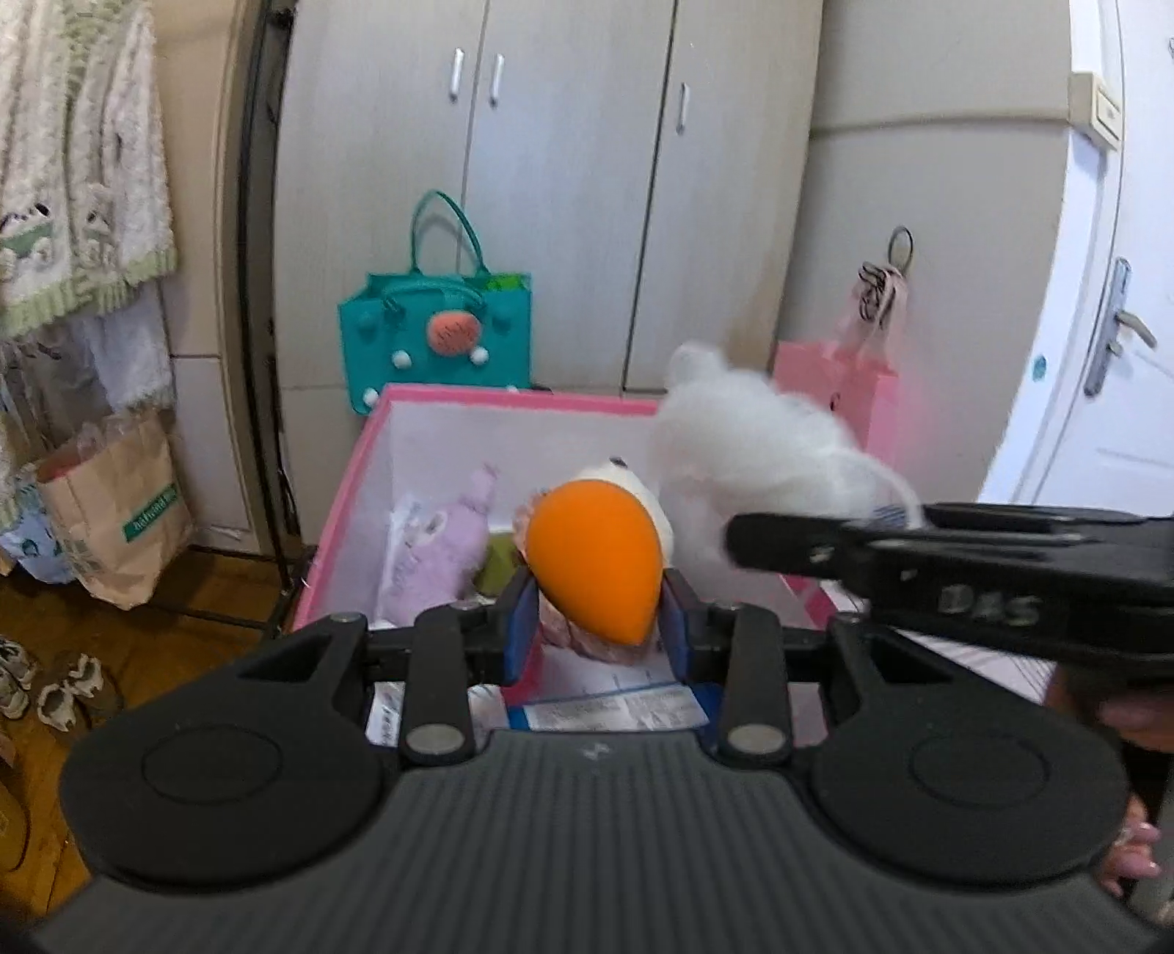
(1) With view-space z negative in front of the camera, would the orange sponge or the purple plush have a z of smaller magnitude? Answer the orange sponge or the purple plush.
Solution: the orange sponge
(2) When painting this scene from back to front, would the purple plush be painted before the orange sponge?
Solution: yes
